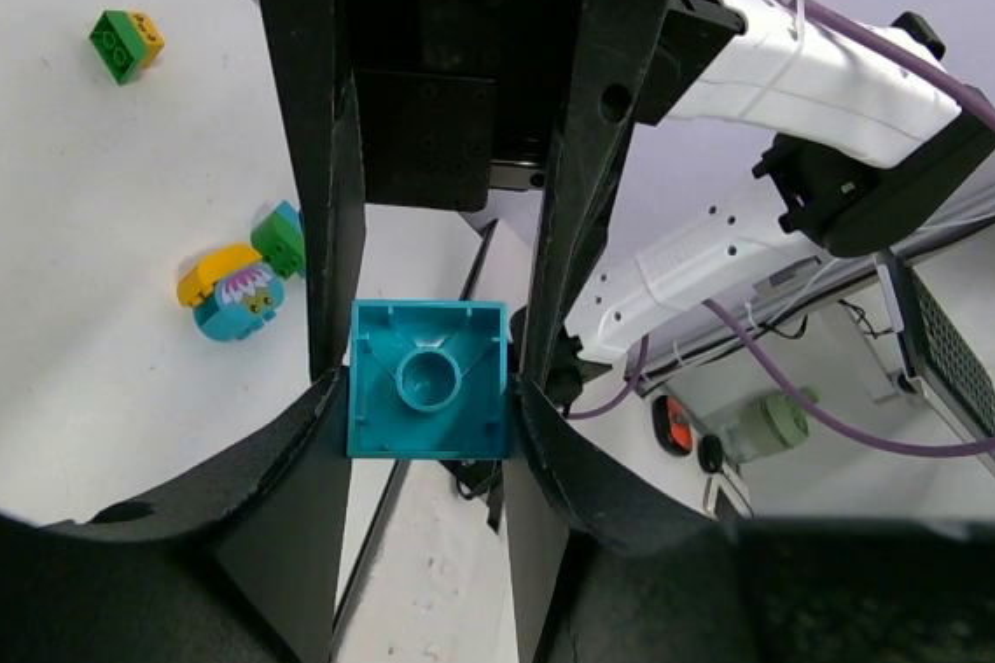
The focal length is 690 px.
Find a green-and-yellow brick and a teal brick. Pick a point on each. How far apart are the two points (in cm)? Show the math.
Green-and-yellow brick: pixel (126, 41), depth ≈ 53.0 cm
Teal brick: pixel (429, 382), depth ≈ 13.7 cm
Gap in the image plane ≈ 33.4 cm
Depth gap = 53.0 - 13.7 = 39.3 cm
Straight-line distance = sqrt(gap in the image plane^2 + depth gap^2) = sqrt(33.4^2 + 39.3^2) = 51.6 cm
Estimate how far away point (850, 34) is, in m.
0.338
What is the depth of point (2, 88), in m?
0.466
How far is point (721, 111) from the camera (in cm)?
33.1
